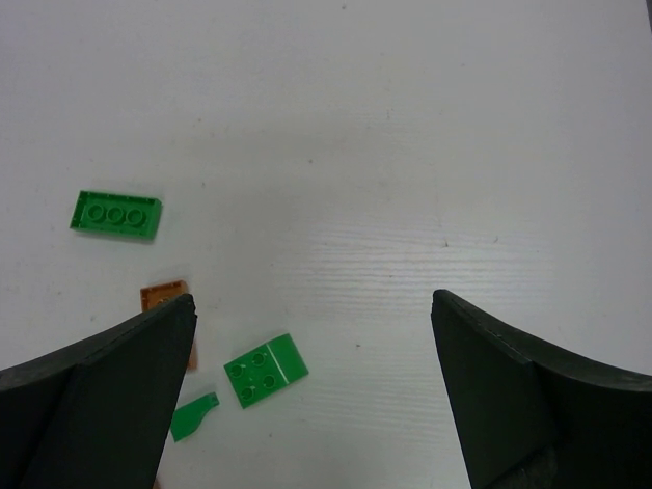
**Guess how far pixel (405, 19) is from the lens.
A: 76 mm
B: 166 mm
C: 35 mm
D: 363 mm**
D: 363 mm

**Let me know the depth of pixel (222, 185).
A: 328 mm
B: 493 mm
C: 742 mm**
A: 328 mm

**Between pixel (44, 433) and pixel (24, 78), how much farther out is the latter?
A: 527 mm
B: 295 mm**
B: 295 mm

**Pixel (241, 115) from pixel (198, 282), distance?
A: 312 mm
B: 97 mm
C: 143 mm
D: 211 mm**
C: 143 mm

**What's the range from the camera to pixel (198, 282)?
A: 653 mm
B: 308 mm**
B: 308 mm

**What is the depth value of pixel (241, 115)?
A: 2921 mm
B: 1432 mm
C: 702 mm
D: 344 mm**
D: 344 mm

